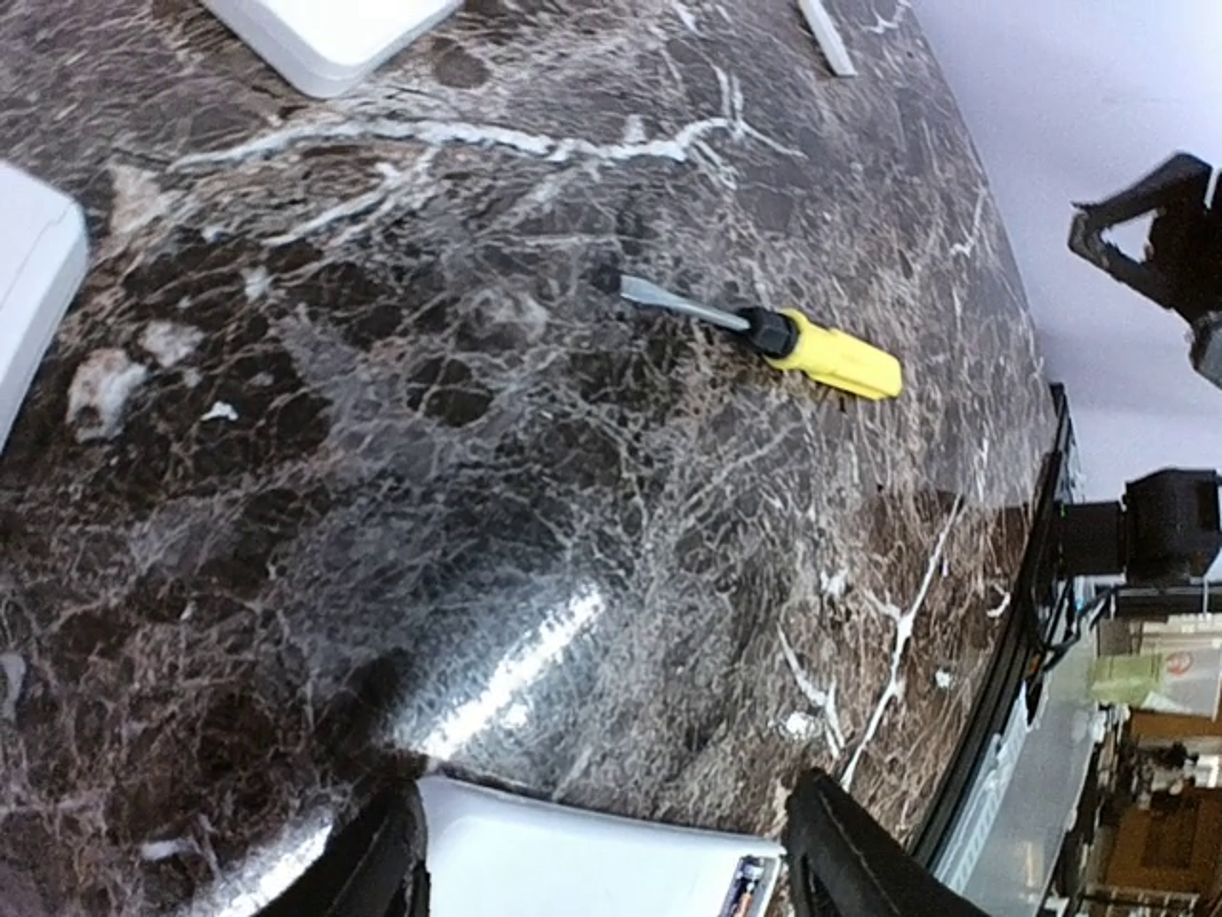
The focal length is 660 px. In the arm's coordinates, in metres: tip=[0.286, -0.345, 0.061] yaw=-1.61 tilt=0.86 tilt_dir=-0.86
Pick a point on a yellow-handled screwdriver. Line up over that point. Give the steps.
Yellow-handled screwdriver: pixel (833, 358)
Spot straight below the gripper: (464, 740)
Error right in the image ≈ 0.125 m
Error up in the image ≈ 0.100 m
Image right, in the arm's axes = (cos(yaw), sin(yaw)) = (cos(-1.61), sin(-1.61)) = (-0.039, -0.999)
Image up, in the arm's axes = (-sin(yaw), cos(yaw)) = (0.999, -0.039)
Move = error right * image right + error up * image up = 0.125 * (-0.039, -0.999) + 0.100 * (0.999, -0.039) = (0.095, -0.129) m
Target = tip + move = (0.286, -0.345) + (0.095, -0.129) = (0.381, -0.474) m
Distance to move = sqrt(0.095^2 + (-0.129)^2) = 0.160 m
Lined up before moving (within 0.02 m)? 0.160 >= 0.02, so no
